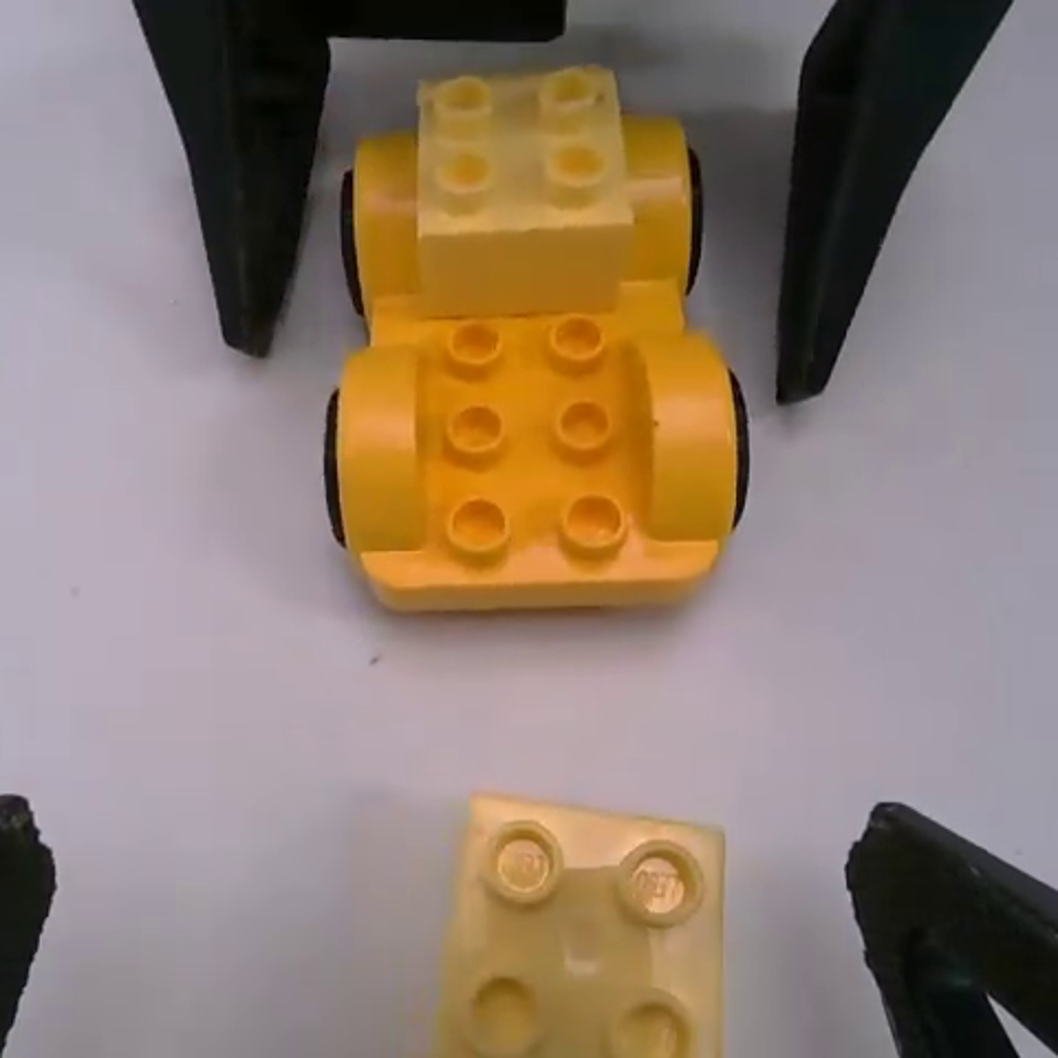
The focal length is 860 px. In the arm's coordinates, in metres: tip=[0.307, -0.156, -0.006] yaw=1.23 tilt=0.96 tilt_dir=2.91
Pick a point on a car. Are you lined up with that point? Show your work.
Car: pixel (532, 472)
Going straight down, the gripper lands at: (462, 865)
Offset right in the image ≈ 0.011 m
Offset up in the image ≈ 0.055 m
Image right, in the arm's axes = (cos(yaw), sin(yaw)) = (cos(1.23), sin(1.23)) = (0.334, 0.942)
Image up, in the arm's axes = (-sin(yaw), cos(yaw)) = (-0.942, 0.334)
Move = offset right × image right + offset up × image up = 0.011 × (0.334, 0.942) + 0.055 × (-0.942, 0.334) = (-0.048, 0.029) m
New position = tip + move = (0.307, -0.156) + (-0.048, 0.029) = (0.259, -0.127) m
Distance to move = √((-0.048)² + 0.029²) = 0.056 m
Lined up (within 0.02 m)? 0.056 ≥ 0.02, so no
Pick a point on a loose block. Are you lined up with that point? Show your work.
Loose block: pixel (589, 951)
Going straight down, the gripper lands at: (462, 865)
Offset right in the image ≈ 0.014 m
Offset up in the image ≈ -0.010 m
Image right, in the arm's axes = (cos(yaw), sin(yaw)) = (cos(1.23), sin(1.23)) = (0.334, 0.942)
Image up, in the arm's axes = (-sin(yaw), cos(yaw)) = (-0.942, 0.334)
Move = offset right × image right + offset up × image up = 0.014 × (0.334, 0.942) + (-0.010) × (-0.942, 0.334) = (0.014, 0.010) m
New position = tip + move = (0.307, -0.156) + (0.014, 0.010) = (0.321, -0.146) m
Distance to move = √(0.014² + 0.010²) = 0.017 m
Lined up (within 0.02 m)? 0.017 < 0.02, so yes
